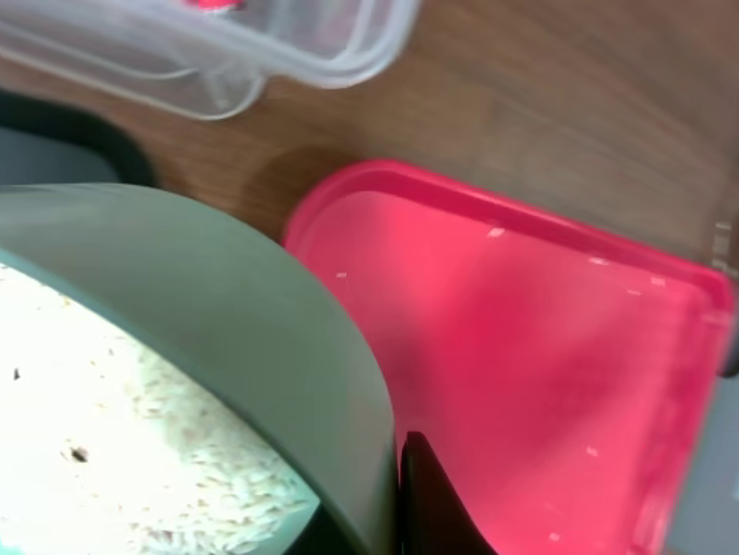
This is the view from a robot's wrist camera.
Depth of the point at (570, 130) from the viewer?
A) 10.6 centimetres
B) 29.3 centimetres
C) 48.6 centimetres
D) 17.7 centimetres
B
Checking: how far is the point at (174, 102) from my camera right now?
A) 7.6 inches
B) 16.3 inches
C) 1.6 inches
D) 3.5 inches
A
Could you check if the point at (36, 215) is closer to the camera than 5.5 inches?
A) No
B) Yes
B
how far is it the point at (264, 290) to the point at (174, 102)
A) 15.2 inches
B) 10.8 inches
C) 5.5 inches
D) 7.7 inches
C
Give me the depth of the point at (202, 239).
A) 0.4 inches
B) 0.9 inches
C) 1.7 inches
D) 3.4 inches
D
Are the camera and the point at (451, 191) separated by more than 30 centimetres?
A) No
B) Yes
A
